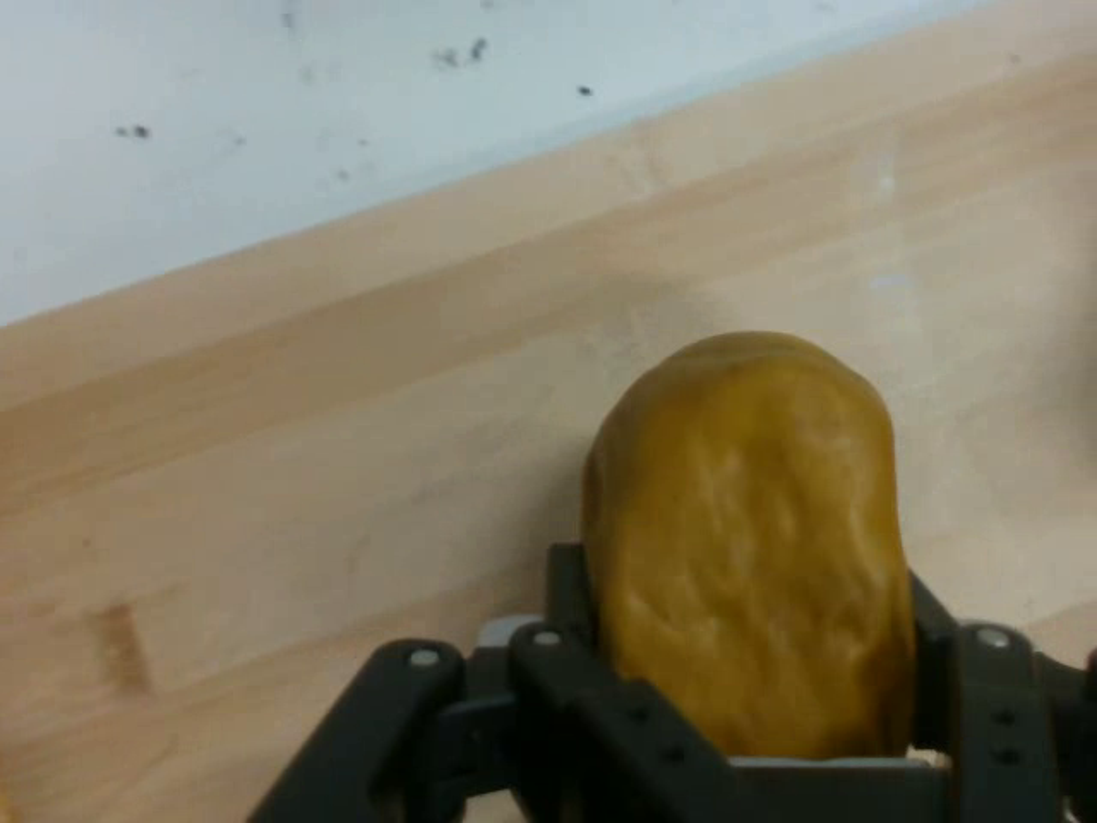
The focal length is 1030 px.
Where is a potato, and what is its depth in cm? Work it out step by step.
Location: (744, 530)
Edge pixels: (588, 566), (900, 535)
Span in the image = sqrt((900 - 588)**2 + (566 - 535)**2) = 314 px
Physical span ~ 4.4 cm
Distance = focal length * physical span / span in the image = 1030 * 4.4 / 314 = 14.4 cm
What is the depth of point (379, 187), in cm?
26.0
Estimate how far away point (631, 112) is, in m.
0.27
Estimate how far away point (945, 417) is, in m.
0.24
